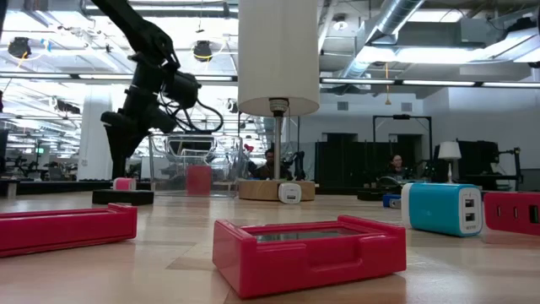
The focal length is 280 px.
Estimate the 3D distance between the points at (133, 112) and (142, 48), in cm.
13.5
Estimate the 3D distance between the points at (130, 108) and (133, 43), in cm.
13.7
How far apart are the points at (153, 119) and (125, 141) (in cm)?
7.0
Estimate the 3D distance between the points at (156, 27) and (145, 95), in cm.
14.4
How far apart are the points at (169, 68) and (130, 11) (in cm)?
12.5
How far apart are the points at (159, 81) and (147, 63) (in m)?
0.040
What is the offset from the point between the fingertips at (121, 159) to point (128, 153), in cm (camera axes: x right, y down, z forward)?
-0.1, -1.2, 3.0
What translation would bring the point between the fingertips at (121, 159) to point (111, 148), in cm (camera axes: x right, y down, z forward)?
0.4, -2.3, -4.4
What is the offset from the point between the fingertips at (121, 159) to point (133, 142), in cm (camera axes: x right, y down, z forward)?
0.9, -3.7, 3.3
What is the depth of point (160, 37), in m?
0.564
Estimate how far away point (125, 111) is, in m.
0.558
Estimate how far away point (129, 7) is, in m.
0.542
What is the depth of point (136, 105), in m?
0.556
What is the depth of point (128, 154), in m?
0.619
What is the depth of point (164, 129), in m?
0.572
